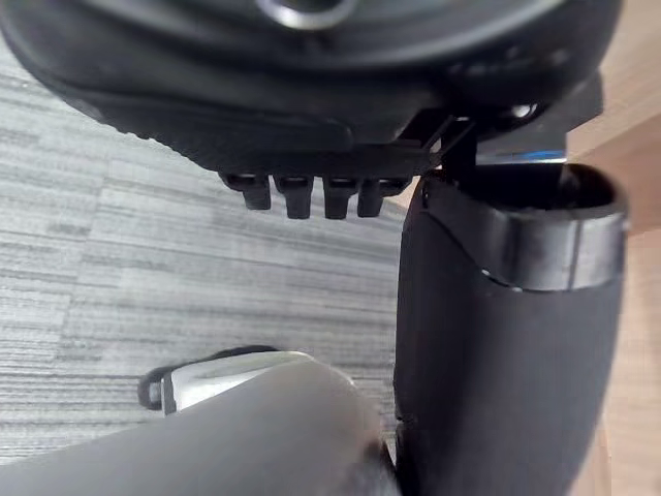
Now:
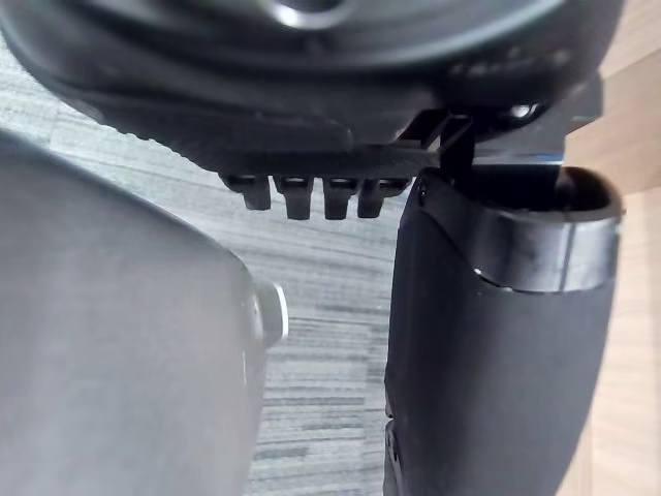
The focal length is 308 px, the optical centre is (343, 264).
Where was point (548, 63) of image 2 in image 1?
on the gripper
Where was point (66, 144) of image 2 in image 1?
[105, 232]
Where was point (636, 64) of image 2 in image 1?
[605, 144]
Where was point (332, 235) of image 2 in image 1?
[343, 294]
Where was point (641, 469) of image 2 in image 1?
out of view
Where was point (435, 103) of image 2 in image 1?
on the gripper
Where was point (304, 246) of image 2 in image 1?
[318, 307]
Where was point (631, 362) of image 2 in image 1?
[640, 401]
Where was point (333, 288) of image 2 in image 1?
[347, 346]
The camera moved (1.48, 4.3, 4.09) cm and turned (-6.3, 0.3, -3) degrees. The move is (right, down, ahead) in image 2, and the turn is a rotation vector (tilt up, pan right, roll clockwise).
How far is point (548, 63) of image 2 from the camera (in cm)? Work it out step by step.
Same point in image 1: it moves with the camera, so can't triangulate
Depth ≈ 4.0 cm
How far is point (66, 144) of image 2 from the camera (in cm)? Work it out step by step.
Same point in image 1: (105, 232)
Lens distortion: small
Without the rotation = (105, 232) rotated by (6.3, -0.3, 3) degrees = (101, 184)
Disparity in y = 184 - 144 = 40 px
Pixels from centre = 184 - 264 = -80 px
Depth = (focal length · move down - pixels from centre · move ahead) / disparity = (308 · 4.3 - (-80) · 4.09) / 40 = (1324.4 - (-327.2)) / 40 = 1651.6 / 40 = 41.3 cm
